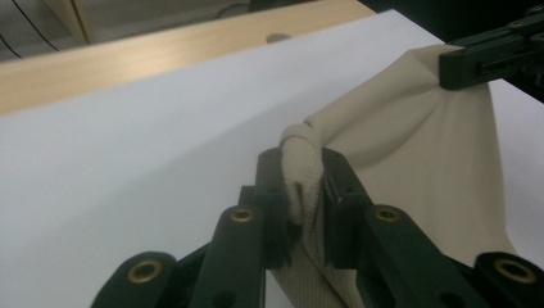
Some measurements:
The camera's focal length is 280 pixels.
depth order the surface at (131,96) vs the surface at (9,227) - farther: surface at (131,96)
the surface at (116,135) compared to the surface at (302,196), nearer: surface at (302,196)
sensor-to-surface at (32,155) distance (centimetres): 20.8
depth to the surface at (141,113) (centimetres): 25.0
the surface at (23,158) range from camera (centimetres): 20.5
estimated 3D distance, the surface at (131,96) to the surface at (23,158) (centimetres): 9.5
